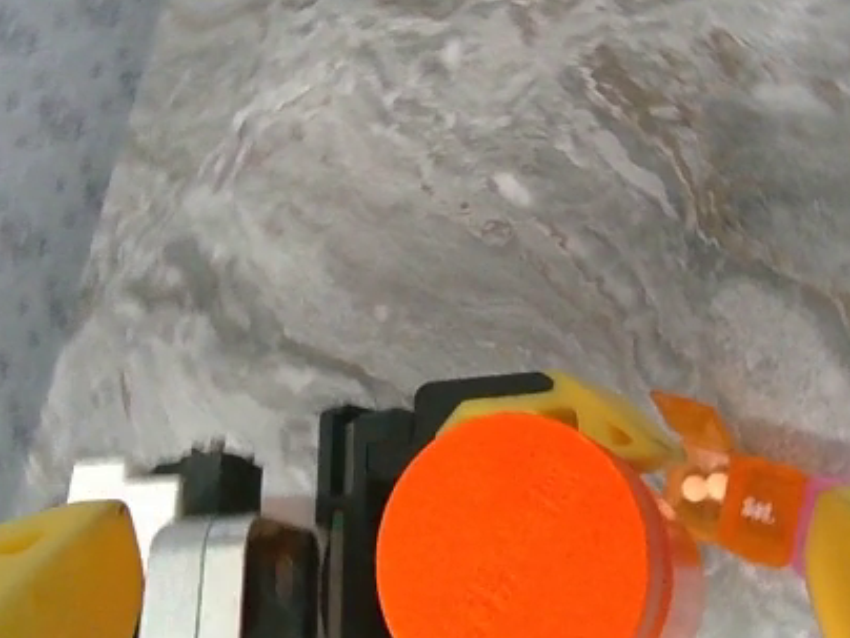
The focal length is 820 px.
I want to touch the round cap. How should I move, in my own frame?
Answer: right 0.9 cm; down 4.2 cm; forward 3.1 cm
